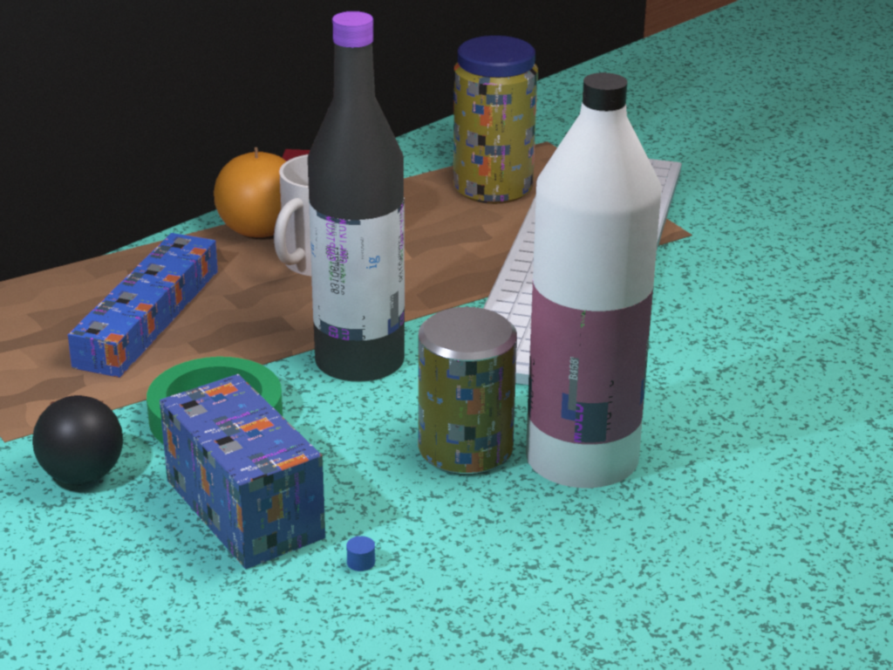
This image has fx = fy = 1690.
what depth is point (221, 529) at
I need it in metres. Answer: 1.21 m
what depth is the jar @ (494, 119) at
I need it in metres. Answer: 1.63 m
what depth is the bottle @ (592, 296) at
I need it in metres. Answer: 1.19 m
